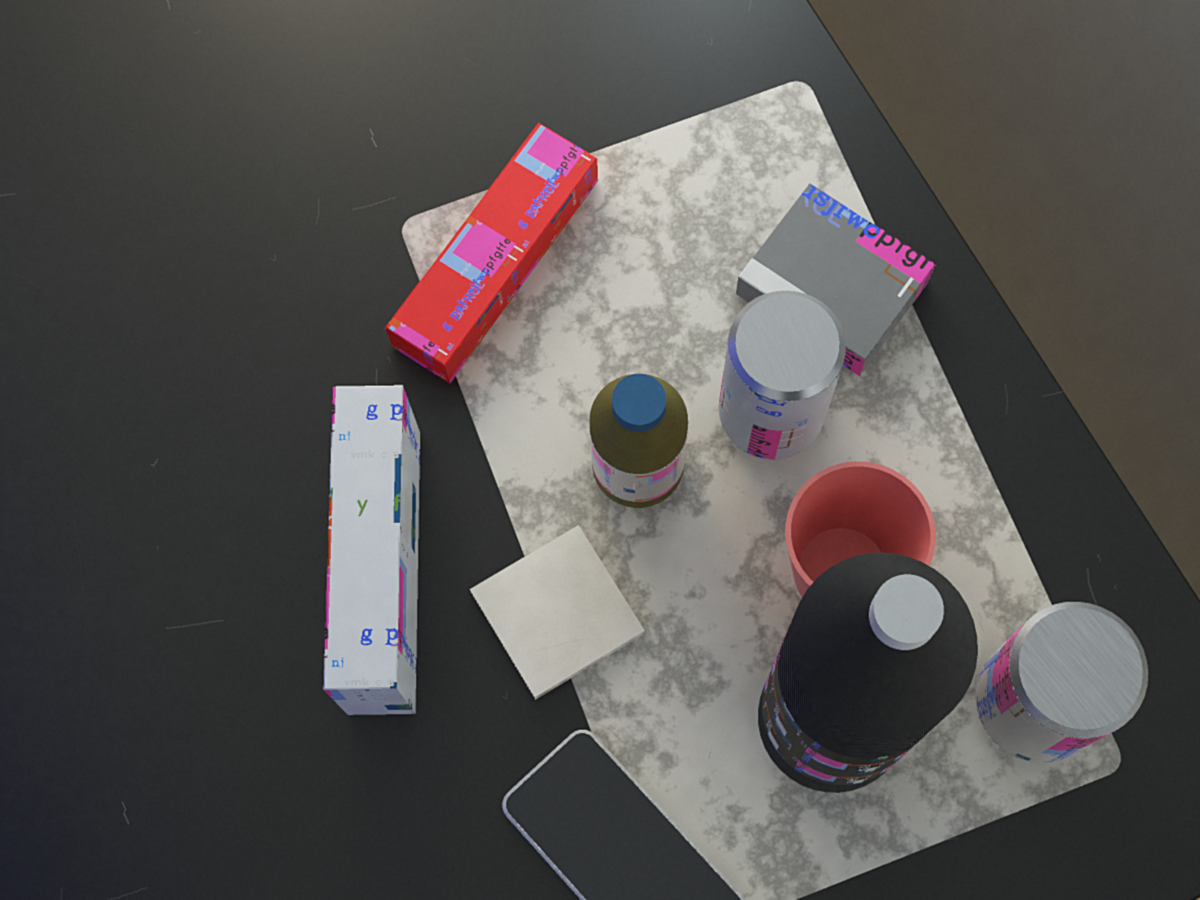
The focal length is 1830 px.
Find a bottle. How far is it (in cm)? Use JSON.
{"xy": [638, 440], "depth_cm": 102.5}
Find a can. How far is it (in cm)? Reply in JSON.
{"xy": [780, 373], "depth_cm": 101.7}
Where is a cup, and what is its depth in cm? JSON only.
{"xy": [856, 519], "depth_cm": 109.7}
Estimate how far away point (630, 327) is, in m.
1.16
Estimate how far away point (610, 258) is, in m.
1.17
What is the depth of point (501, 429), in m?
1.14
